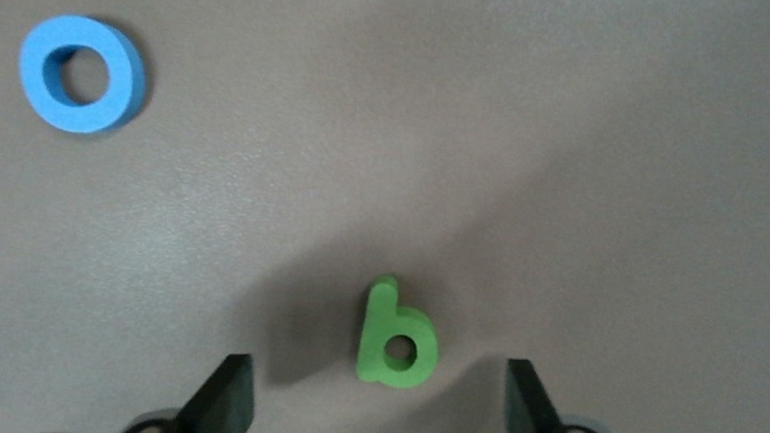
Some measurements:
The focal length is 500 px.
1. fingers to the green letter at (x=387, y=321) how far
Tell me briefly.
From the fingertips, the distance to the green letter at (x=387, y=321) comes to 2.8 cm.
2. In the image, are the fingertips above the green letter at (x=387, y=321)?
No.
